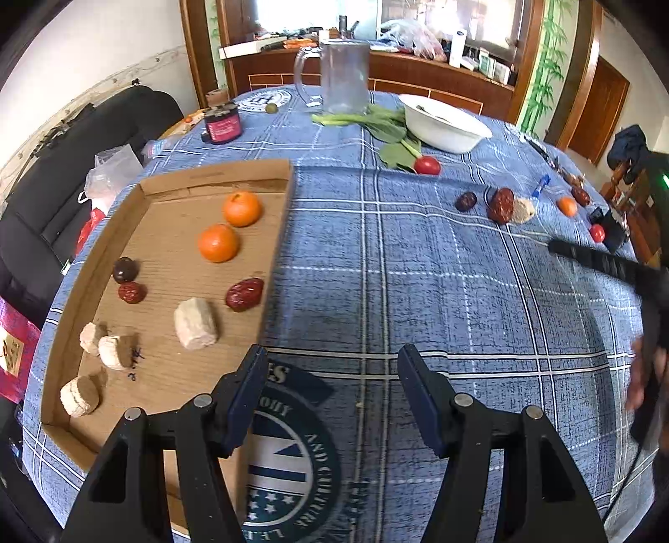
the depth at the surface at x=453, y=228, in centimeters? Roughly 23.2 cm.
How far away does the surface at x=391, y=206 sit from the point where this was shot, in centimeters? Roughly 24.8 cm.
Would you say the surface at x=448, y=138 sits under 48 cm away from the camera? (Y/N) Y.
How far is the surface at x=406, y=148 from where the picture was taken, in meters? Roughly 0.314 m.
